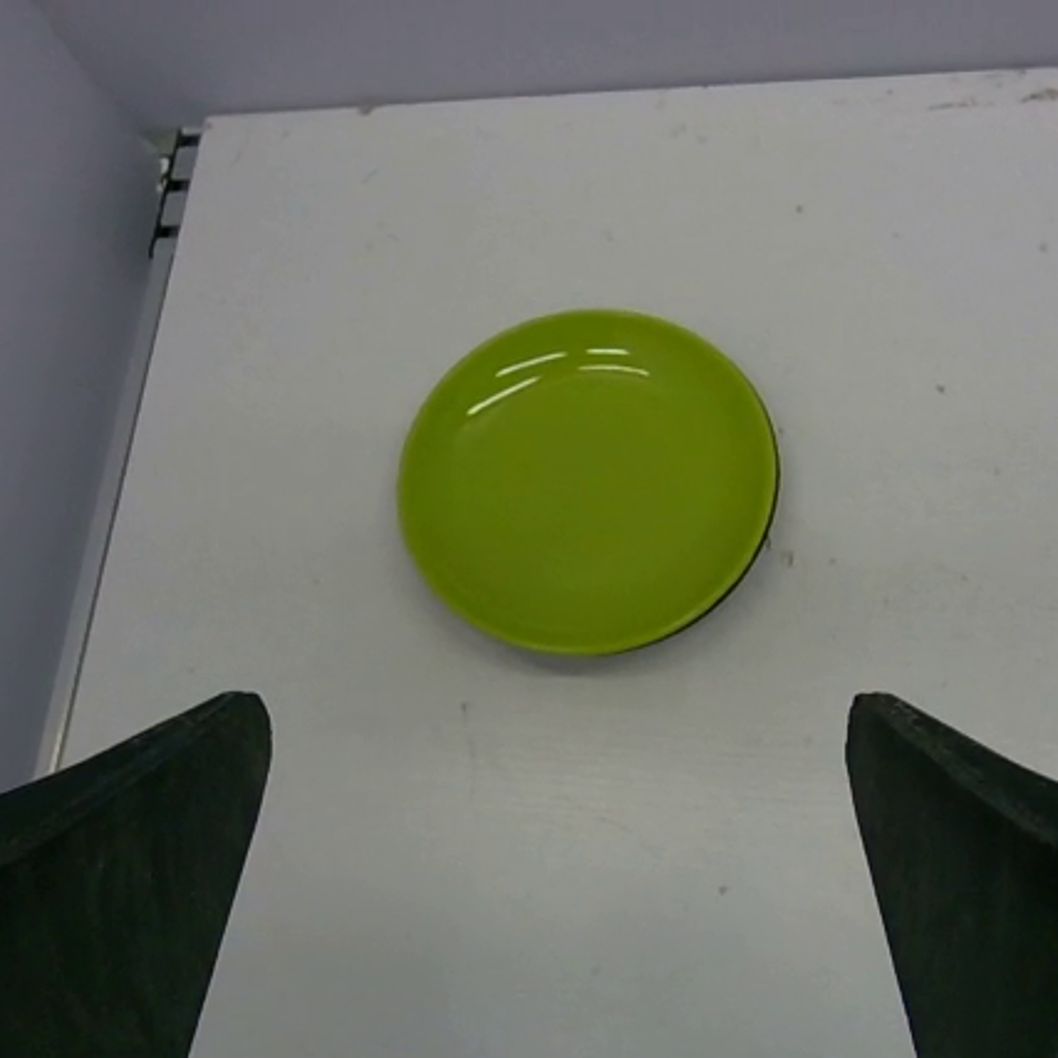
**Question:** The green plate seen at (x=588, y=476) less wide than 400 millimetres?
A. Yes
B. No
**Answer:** A. Yes

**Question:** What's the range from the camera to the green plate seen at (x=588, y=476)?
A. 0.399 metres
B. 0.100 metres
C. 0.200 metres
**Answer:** A. 0.399 metres

